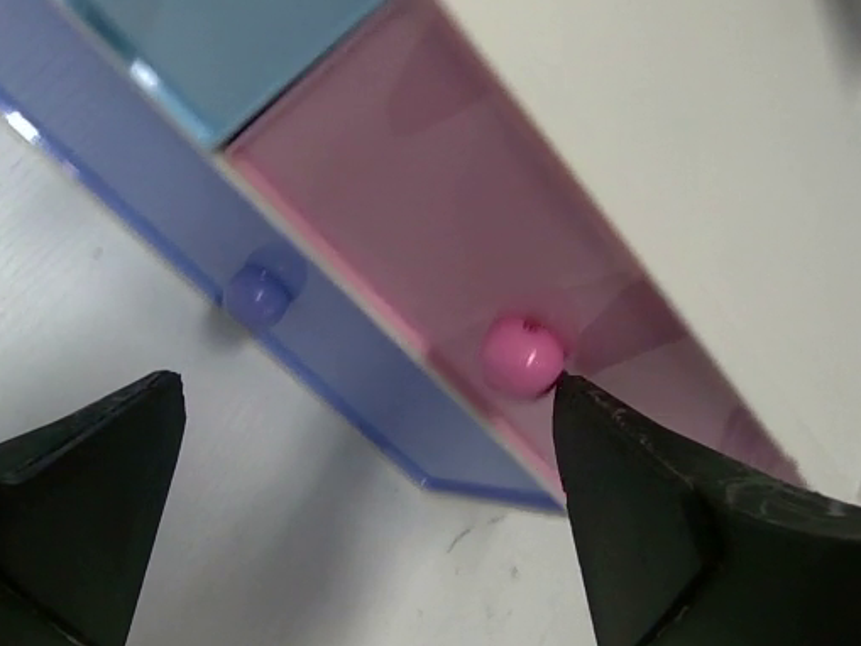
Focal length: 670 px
[request] Not the length, the width: how wide is the shiny pink ball knob at x=523, y=357?
[reply] It measures about 1.7 centimeters.
[request] Give me the width of the small round purple knob at x=256, y=295, please.
[reply] 1.7 centimeters or so.
[request] i need the depth for the shiny pink ball knob at x=523, y=357
[reply] Around 14.1 centimeters.
